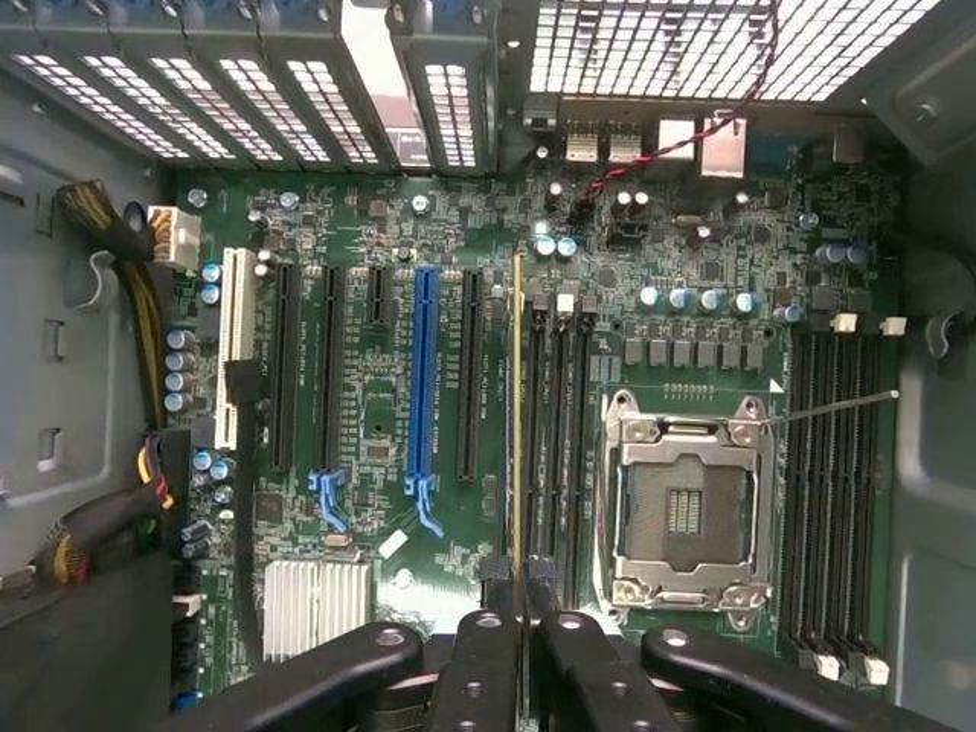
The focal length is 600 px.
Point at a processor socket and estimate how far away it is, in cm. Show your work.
Position in the image: (682, 522)
Endpoints: (679, 609), (688, 417)
Apparent size = sqrt((688 - 679)^2 + (609 - 417)^2) = 192 px
True size ≈ 8.3 cm
Distance = focal length * true size / apparent size = 600 * 8.3 / 192 = 25.9 cm
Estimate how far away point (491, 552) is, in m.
0.264
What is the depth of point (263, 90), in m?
0.191
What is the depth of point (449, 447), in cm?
26.5
